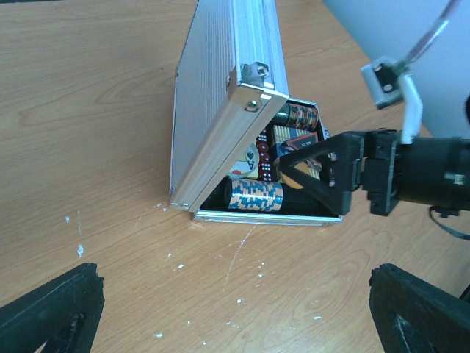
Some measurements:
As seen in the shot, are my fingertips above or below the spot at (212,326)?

above

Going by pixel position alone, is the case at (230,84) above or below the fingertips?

above

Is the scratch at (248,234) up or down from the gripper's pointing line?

down

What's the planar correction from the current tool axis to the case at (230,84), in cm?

left by 0 cm, then up by 5 cm

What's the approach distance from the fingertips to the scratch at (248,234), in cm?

approx. 24 cm

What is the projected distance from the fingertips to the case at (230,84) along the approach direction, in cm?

approx. 10 cm

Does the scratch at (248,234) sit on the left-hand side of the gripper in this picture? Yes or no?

no

